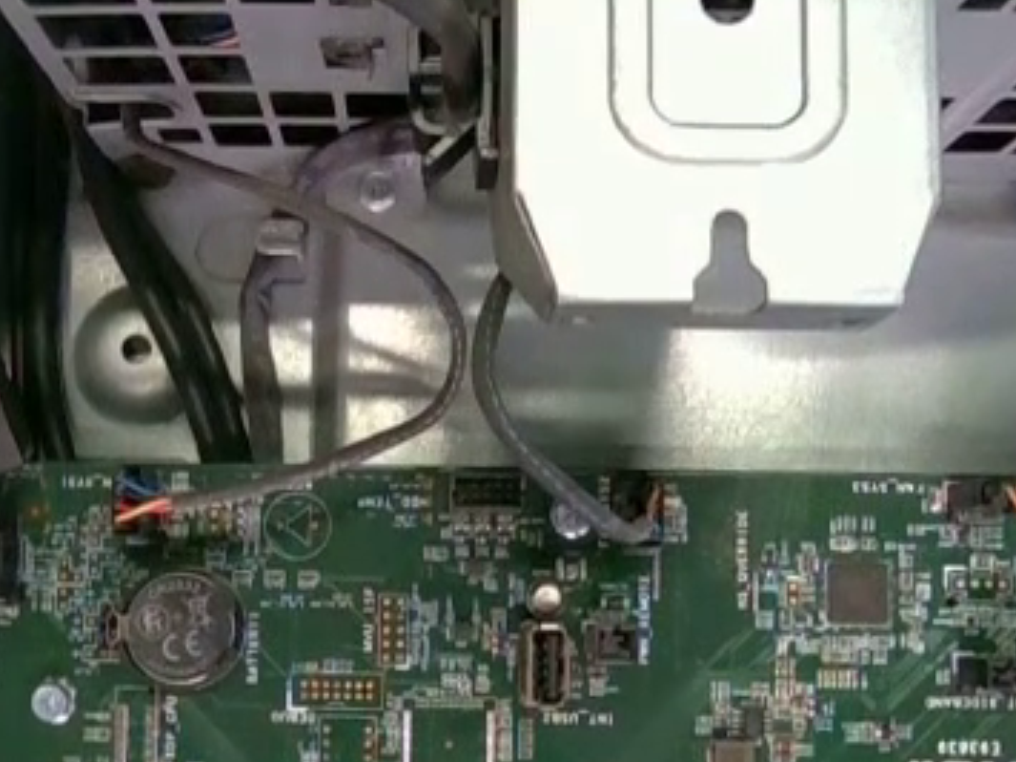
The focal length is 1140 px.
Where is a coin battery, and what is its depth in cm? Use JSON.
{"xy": [181, 625], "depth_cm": 20.2}
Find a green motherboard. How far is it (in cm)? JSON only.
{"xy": [739, 706], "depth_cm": 20.4}
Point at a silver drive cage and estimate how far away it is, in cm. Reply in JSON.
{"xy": [711, 84], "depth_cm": 12.7}
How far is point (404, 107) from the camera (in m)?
0.20
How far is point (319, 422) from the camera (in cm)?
22.4
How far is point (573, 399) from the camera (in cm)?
22.2
